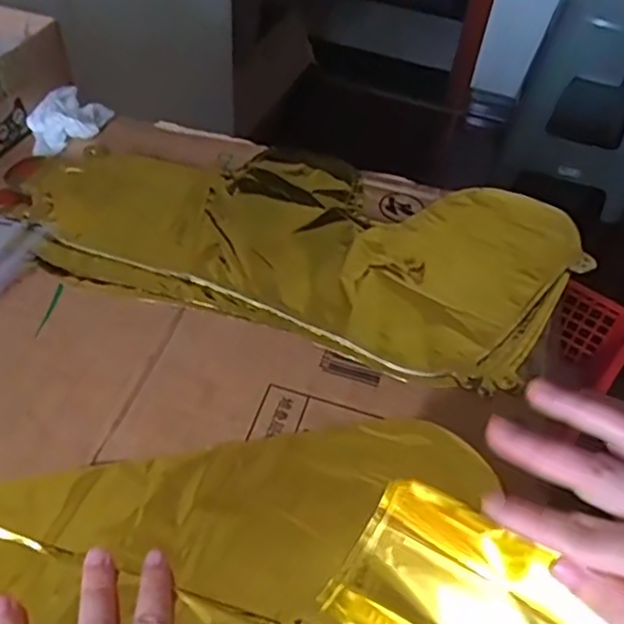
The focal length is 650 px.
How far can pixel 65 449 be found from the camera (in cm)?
36.7

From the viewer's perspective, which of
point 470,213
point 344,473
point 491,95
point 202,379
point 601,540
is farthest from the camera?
point 491,95

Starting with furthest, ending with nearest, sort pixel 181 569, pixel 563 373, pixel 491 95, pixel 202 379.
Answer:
pixel 491 95, pixel 563 373, pixel 202 379, pixel 181 569

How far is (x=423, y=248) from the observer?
493 millimetres

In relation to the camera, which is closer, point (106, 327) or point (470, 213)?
point (106, 327)

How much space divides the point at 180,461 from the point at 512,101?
2245mm

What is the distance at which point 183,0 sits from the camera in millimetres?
1236

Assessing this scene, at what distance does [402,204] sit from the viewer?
54.2 cm

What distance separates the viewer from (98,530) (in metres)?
0.337

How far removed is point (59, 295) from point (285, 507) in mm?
219

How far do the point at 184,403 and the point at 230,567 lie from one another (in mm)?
105

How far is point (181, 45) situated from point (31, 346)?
3.456 feet

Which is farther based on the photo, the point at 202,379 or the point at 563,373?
the point at 563,373

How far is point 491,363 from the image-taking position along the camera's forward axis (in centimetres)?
43.4

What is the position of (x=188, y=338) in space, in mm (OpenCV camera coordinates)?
(-81, 17, 428)

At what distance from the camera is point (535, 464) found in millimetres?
266

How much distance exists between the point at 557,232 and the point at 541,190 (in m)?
1.510

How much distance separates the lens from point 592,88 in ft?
6.789

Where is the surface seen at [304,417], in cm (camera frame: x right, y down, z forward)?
(-0.5, 6.4, 39.4)

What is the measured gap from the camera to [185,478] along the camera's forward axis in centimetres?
36.1

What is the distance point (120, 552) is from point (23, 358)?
0.487 feet

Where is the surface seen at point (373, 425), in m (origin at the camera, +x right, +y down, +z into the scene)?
(0.037, 0.069, 0.395)
